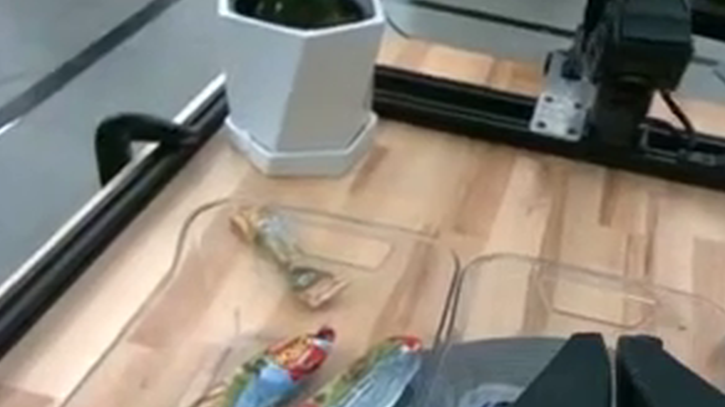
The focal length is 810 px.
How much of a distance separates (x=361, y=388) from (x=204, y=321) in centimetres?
14.4

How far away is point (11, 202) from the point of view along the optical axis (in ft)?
7.347

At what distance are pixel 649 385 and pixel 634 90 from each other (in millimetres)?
683

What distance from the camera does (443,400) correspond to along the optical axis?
55.3 centimetres

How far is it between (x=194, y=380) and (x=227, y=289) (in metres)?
0.095

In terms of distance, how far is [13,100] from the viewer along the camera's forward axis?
2.640 m

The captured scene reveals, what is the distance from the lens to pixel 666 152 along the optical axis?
77.3cm

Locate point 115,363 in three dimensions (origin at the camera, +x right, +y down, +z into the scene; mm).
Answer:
(-162, 109, 586)

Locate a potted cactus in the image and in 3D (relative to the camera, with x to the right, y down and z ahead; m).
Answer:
(306, 23), at (-0.043, -0.152, 0.711)

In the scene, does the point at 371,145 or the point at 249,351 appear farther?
the point at 371,145

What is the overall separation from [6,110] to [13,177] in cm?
33.9

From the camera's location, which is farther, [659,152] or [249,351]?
[659,152]

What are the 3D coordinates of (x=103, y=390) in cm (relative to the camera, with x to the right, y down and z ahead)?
(-16.4, 12.2, 56.4)

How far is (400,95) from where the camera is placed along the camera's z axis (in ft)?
2.780

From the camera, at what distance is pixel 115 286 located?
0.651 metres

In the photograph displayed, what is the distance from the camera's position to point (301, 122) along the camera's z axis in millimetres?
723

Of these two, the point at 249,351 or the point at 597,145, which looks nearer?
the point at 249,351

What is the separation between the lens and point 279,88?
0.701 metres
